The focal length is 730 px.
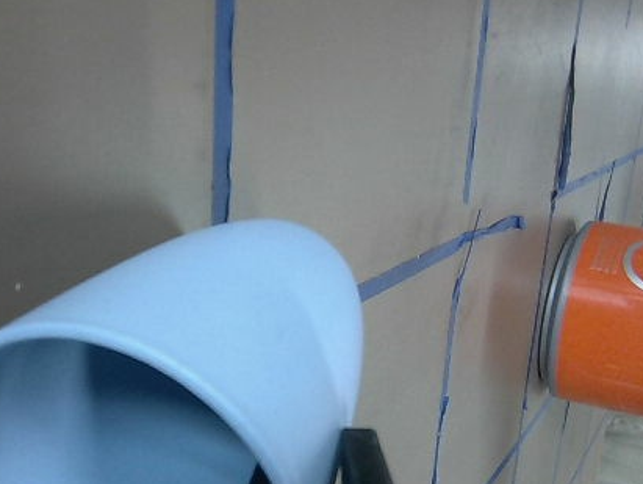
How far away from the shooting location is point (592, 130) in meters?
0.753

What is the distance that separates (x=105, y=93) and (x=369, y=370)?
0.226 meters

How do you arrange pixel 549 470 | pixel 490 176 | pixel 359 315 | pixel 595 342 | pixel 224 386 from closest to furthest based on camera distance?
pixel 224 386, pixel 359 315, pixel 490 176, pixel 595 342, pixel 549 470

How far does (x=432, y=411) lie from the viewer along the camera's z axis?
0.472 m

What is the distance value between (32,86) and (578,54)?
558 millimetres

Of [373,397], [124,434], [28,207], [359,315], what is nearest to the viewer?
[28,207]

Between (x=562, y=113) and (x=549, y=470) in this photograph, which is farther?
(x=549, y=470)

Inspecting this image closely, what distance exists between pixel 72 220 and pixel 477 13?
0.303 m

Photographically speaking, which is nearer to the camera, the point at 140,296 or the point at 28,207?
the point at 140,296

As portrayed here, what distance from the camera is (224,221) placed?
0.245m

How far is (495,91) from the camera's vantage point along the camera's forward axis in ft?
1.541

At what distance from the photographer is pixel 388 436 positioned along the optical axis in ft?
1.351

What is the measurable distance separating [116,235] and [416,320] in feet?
0.814

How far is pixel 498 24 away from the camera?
1.486 feet

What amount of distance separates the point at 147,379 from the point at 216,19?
0.110 meters

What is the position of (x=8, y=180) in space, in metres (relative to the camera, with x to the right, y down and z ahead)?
(-0.073, -0.014, 0.168)

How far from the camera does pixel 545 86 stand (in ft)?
1.868

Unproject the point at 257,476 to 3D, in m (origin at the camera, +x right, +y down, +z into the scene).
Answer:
(-0.011, 0.042, 0.129)

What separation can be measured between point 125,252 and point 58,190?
3.1 centimetres

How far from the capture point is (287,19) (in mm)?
258

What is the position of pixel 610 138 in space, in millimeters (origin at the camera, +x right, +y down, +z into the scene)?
(320, -113, 848)

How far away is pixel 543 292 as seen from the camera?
0.693 metres

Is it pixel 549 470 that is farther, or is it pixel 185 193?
pixel 549 470
